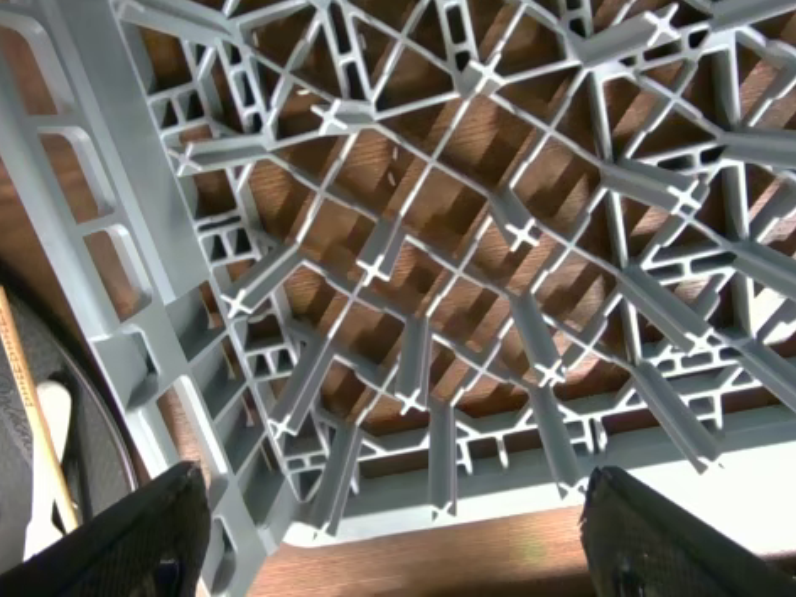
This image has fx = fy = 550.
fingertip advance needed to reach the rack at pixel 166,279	6 inches
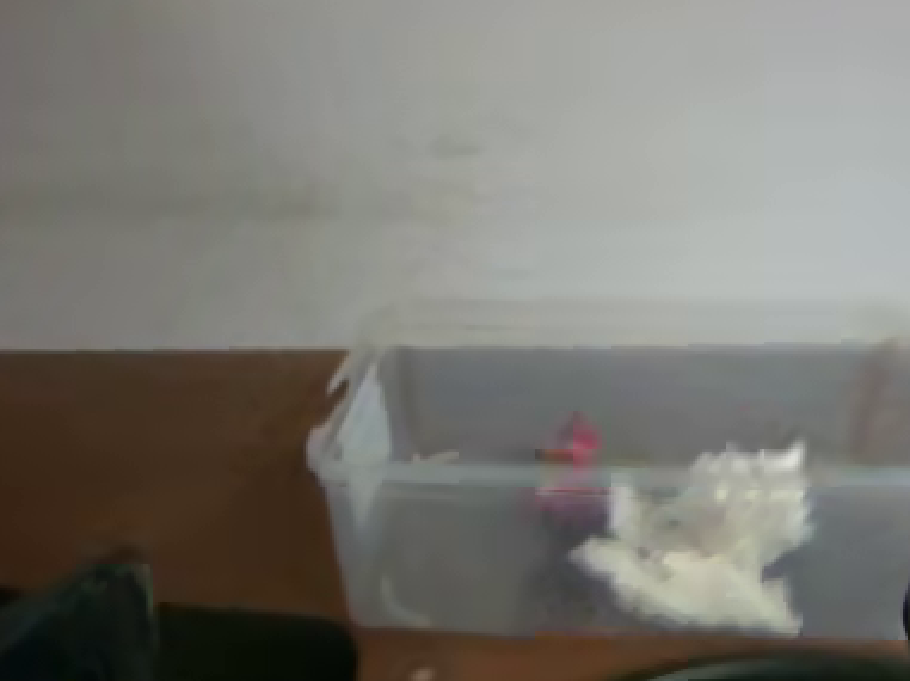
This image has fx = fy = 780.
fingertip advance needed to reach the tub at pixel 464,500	7 inches
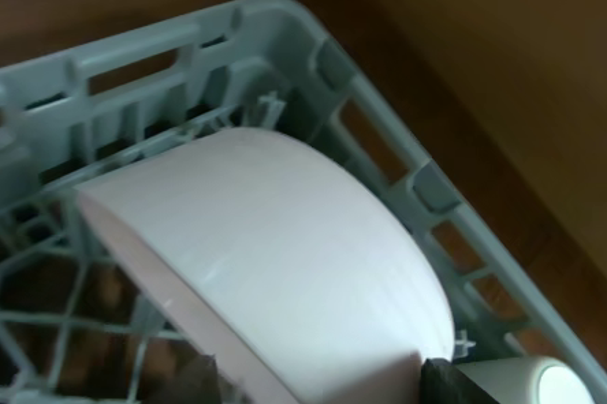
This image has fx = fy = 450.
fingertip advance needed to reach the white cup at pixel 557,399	4 inches
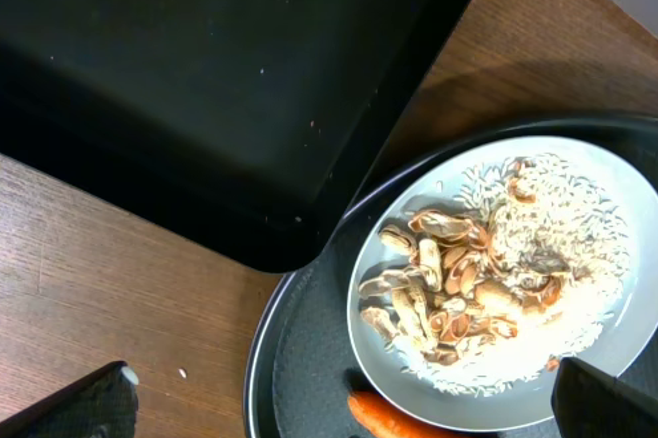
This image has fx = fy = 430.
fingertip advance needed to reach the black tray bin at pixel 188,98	6 inches
